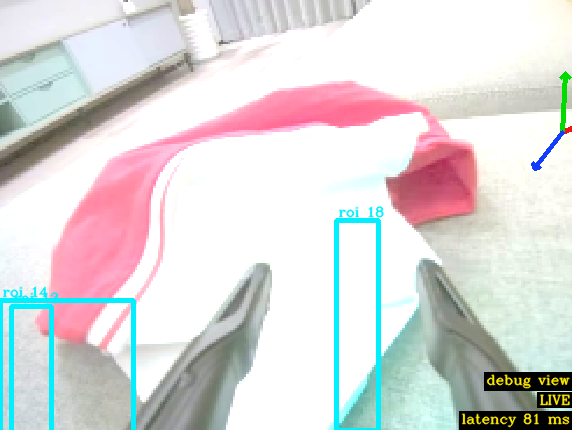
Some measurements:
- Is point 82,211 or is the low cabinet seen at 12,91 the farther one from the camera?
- The low cabinet seen at 12,91
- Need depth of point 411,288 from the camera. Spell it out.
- One hundred twenty-four millimetres
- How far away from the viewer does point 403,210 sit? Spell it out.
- One hundred eighty-six millimetres
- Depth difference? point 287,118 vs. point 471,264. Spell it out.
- Fifty-nine millimetres
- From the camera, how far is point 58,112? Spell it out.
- Two thousand one hundred ninety-seven millimetres
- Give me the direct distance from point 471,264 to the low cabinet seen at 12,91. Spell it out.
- Two thousand four hundred twenty-nine millimetres
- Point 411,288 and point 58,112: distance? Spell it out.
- Two thousand five hundred fifteen millimetres
